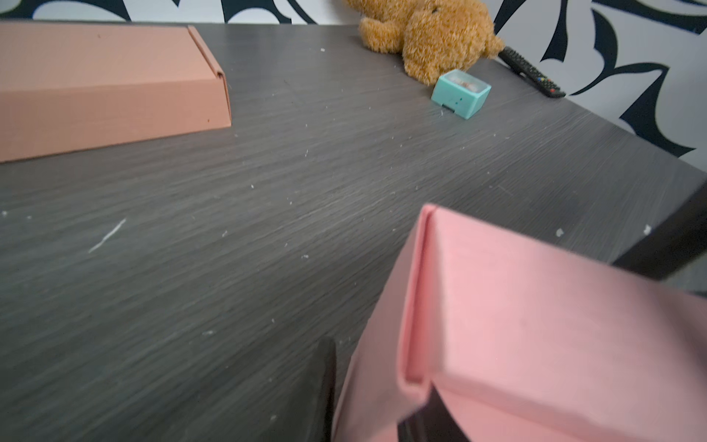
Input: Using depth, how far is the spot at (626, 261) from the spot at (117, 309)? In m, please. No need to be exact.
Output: Estimated: 0.21 meters.
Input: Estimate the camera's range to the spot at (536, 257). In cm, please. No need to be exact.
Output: 7 centimeters from the camera.
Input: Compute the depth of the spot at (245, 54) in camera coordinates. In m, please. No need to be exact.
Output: The depth is 0.32 meters.
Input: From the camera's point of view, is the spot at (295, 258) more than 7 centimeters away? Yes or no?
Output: Yes.
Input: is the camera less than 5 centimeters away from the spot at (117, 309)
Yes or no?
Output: No.
